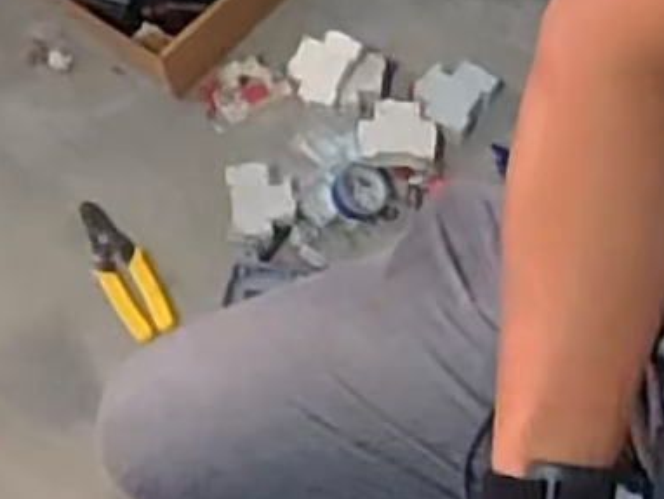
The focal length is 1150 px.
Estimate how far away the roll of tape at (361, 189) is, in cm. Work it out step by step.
Opposite edges: (330, 193), (393, 193)
True size ~ 6.2 cm
Apparent size = 393 - 330 = 63 px
Distance from the camera = focal length * true size / apparent size = 1150 * 6.2 / 63 = 113.2 cm
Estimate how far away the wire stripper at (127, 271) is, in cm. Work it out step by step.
Opposite edges: (86, 200), (158, 335)
True size ~ 15.0 cm
Apparent size = sqrt((158 - 86)**2 + (335 - 200)**2) = 153 px
Distance from the camera = focal length * true size / apparent size = 1150 * 15.0 / 153 = 112.7 cm
